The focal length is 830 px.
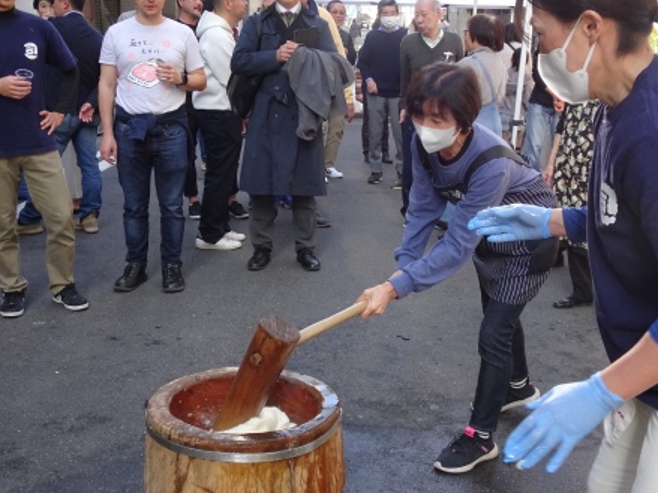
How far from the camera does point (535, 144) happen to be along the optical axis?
7393mm

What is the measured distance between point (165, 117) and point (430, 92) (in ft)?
9.03

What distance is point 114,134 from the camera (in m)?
5.46

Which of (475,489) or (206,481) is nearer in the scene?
(206,481)

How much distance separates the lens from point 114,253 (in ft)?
20.8

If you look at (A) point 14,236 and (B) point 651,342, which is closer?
(B) point 651,342

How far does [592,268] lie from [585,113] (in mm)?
3538

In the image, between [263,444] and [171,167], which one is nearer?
[263,444]

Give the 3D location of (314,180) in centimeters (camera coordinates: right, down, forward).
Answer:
(-11, -46, 584)

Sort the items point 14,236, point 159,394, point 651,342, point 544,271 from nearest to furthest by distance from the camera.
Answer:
point 651,342, point 159,394, point 544,271, point 14,236

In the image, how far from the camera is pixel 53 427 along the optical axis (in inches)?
144

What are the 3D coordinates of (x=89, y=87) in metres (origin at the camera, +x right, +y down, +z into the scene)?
(-1.99, -1.32, 6.82)

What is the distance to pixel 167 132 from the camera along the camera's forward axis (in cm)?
529

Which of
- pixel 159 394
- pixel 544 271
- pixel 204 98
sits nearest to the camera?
pixel 159 394

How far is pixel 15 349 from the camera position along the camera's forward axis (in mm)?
4503

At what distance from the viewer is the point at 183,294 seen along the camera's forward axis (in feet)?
17.9

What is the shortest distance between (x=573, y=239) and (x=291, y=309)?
3.20 m

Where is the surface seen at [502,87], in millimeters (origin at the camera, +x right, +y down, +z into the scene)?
(1433, -1310, 6829)

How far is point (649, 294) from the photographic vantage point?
5.58ft

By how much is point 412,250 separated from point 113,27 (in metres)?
3.02

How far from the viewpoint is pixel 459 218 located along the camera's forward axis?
2998mm

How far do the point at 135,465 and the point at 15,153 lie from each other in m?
2.20

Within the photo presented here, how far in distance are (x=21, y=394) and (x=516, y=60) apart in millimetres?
6333
